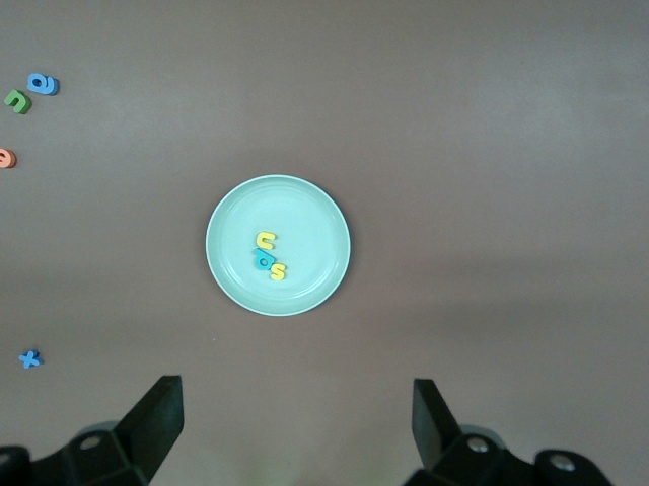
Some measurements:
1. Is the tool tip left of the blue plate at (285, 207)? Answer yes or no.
No.
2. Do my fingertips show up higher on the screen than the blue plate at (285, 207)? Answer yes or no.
No.
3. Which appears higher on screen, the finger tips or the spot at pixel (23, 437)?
The finger tips.
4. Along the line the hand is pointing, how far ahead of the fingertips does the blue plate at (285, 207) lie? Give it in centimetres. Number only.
39.6
